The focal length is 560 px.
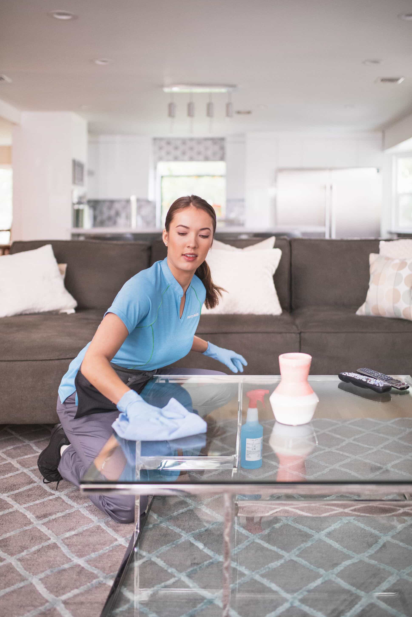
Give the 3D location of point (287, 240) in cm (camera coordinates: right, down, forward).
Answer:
(49, -40, 333)

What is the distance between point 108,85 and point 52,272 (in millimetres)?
3542

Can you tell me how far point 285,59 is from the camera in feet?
16.4

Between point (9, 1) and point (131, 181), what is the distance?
16.2ft

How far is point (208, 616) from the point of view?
1.24 metres

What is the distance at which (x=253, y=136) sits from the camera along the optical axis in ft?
27.6

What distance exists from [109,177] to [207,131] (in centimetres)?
166

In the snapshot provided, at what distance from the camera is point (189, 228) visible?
1.55 meters

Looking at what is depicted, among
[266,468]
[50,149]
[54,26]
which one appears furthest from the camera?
[50,149]

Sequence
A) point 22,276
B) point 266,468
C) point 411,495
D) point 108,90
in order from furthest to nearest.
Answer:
point 108,90 → point 22,276 → point 411,495 → point 266,468

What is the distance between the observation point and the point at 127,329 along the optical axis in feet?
4.69

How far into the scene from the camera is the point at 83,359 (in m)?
1.52

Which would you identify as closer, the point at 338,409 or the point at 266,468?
the point at 266,468

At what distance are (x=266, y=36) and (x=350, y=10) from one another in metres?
0.76

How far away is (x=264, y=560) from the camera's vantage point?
1.47m

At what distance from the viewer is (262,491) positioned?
1.01 m

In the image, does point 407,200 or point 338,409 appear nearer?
point 338,409

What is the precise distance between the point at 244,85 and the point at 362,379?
4.86m

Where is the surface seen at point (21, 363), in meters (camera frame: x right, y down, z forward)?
(-0.76, 0.23, 2.29)

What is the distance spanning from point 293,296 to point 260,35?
7.81 feet

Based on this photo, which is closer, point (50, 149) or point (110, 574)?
point (110, 574)

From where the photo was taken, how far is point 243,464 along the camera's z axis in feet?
3.83

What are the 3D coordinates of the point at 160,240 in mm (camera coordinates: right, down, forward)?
(-277, -410, 3372)
